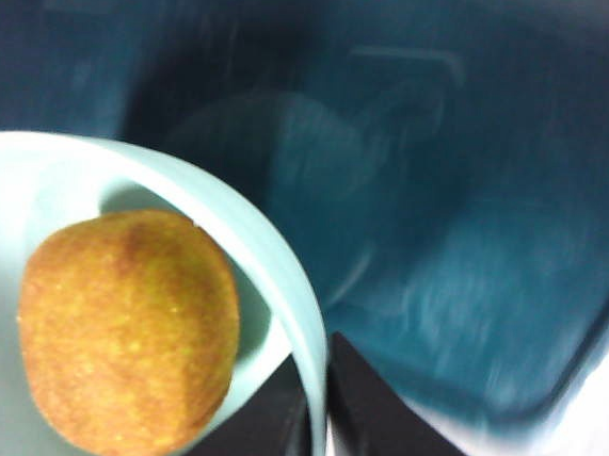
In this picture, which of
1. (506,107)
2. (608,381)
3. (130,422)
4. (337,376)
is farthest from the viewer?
(608,381)

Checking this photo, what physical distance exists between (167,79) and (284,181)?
53 millimetres

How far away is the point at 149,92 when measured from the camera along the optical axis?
0.171 metres

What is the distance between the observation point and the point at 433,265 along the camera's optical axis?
169mm

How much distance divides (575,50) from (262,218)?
0.351ft

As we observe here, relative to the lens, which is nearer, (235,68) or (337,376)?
(337,376)

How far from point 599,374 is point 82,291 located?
0.172 meters

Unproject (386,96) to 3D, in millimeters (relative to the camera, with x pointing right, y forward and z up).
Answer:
(27, 156, 43)

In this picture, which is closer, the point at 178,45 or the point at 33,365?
the point at 33,365

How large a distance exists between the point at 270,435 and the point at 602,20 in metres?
0.146

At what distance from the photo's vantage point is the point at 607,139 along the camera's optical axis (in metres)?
0.147

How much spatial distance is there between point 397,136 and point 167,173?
0.287 ft

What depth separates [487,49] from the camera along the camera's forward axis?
147mm

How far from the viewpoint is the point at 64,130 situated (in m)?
0.181

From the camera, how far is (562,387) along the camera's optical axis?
171 mm

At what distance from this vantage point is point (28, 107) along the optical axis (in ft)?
0.594

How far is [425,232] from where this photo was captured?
166 millimetres

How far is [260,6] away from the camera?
156 mm

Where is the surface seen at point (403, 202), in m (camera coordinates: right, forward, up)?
(0.034, 0.165, 0.009)

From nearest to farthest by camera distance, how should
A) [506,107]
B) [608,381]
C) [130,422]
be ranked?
1. [130,422]
2. [506,107]
3. [608,381]

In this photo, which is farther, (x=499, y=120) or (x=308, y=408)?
(x=499, y=120)

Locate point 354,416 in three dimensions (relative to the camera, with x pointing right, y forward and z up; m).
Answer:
(0.009, 0.082, -0.032)

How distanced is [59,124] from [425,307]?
150 millimetres
